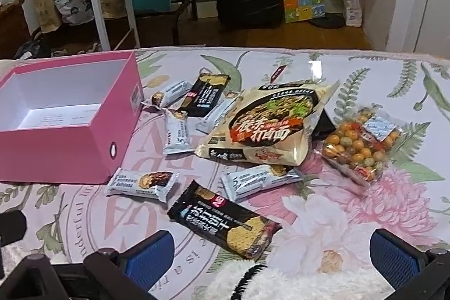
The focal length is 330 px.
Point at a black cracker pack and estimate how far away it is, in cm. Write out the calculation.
Pixel: (223, 220)
Edge pixels: (212, 242), (232, 202)
Apparent size = √((232 - 212)² + (242 - 202)²) = 45 px
True size ≈ 5.5 cm
Depth = focal length · true size / apparent size = 330 · 5.5 / 45 = 40.3 cm
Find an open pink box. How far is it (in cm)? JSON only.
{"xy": [43, 154], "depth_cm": 38.3}
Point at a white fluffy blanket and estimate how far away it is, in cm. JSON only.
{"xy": [363, 281], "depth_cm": 26.8}
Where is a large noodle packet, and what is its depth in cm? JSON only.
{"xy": [271, 123], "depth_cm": 42.2}
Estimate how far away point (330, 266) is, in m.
0.353
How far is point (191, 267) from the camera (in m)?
0.356
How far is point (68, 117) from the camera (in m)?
0.535
